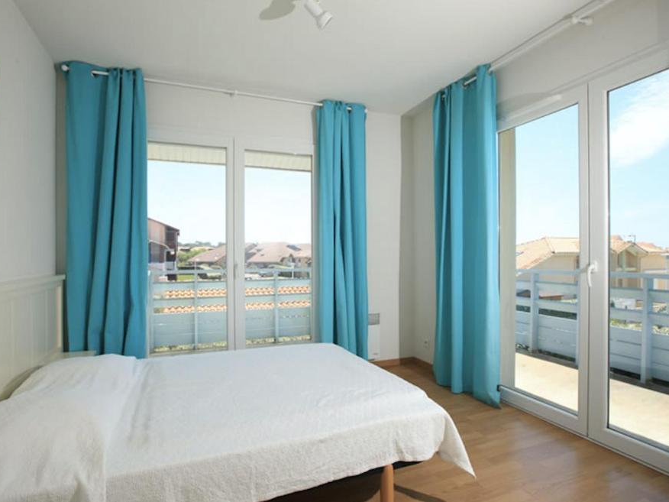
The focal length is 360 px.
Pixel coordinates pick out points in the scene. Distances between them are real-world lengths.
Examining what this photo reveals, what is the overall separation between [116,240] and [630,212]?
342 cm

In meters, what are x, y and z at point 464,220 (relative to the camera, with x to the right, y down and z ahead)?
(1.11, -0.26, 3.09)

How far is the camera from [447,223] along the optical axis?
320 centimetres

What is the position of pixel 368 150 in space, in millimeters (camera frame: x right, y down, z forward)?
(345, -1037, 3701)

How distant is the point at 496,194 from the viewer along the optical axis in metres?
2.89

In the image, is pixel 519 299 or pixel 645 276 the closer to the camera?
pixel 645 276

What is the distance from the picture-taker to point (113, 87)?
265 centimetres

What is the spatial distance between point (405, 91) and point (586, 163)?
5.26 ft

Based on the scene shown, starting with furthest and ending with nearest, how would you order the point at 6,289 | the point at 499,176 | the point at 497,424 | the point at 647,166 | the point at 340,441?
1. the point at 499,176
2. the point at 497,424
3. the point at 647,166
4. the point at 6,289
5. the point at 340,441

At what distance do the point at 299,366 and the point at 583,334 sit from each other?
5.99 ft

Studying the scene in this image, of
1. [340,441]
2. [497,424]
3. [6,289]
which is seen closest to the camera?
[340,441]

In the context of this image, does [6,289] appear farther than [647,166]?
No

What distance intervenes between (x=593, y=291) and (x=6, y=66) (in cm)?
368

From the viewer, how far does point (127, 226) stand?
2675 mm

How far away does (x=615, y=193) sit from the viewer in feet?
7.32

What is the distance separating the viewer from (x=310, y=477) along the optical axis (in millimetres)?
1348

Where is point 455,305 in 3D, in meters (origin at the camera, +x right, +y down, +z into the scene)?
(1.02, 0.46, 3.08)

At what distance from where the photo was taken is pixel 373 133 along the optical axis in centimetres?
373

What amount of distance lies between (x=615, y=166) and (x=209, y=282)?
3.06 meters

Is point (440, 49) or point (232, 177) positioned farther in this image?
point (232, 177)

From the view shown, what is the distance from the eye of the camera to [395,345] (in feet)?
12.6

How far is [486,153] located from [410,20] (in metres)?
1.12

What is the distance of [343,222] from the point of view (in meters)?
3.41
